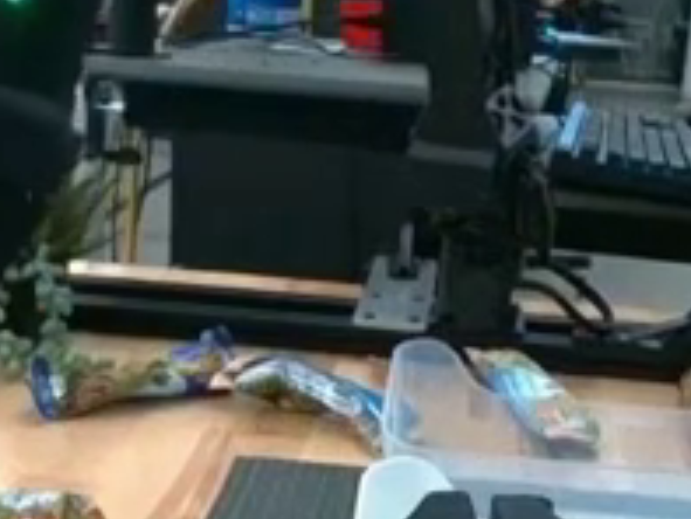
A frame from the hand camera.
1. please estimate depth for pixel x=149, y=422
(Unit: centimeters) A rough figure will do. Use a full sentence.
The camera is separated from pixel x=149, y=422 by 62cm.
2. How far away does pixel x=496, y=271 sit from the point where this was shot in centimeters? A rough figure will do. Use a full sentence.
Pixel x=496, y=271 sits 76cm from the camera.
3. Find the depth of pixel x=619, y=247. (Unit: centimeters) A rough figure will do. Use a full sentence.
The photo places pixel x=619, y=247 at a depth of 102cm.
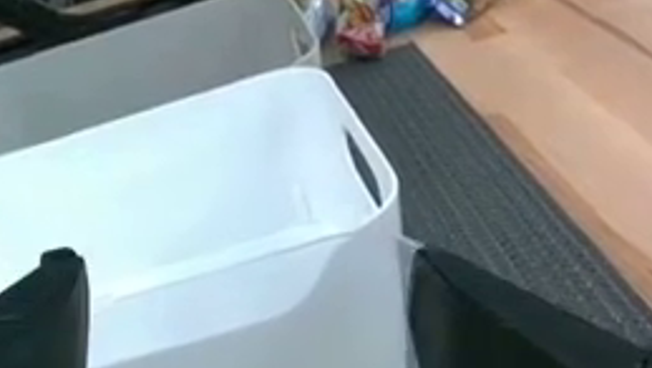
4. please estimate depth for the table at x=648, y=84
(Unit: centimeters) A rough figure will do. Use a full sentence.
The camera is separated from the table at x=648, y=84 by 46cm.
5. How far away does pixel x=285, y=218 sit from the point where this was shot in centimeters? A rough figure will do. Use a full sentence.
Pixel x=285, y=218 sits 40cm from the camera.
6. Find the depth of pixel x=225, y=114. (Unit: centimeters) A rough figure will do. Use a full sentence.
The photo places pixel x=225, y=114 at a depth of 37cm.
